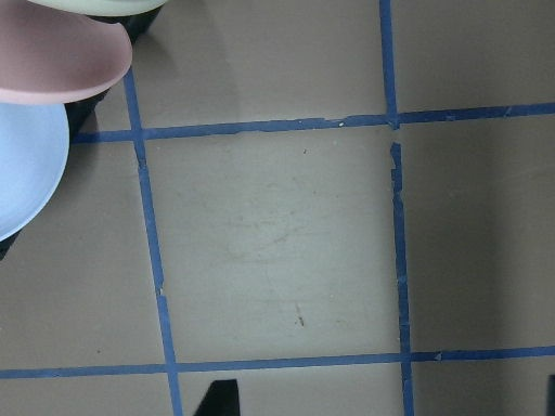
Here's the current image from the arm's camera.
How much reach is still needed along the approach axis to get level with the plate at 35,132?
About 300 millimeters, forward only.
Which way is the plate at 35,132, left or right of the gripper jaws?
Going by the photo, left.
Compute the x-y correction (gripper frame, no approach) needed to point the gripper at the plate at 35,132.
The gripper should go 297 millimeters to the left and 93 millimeters up.
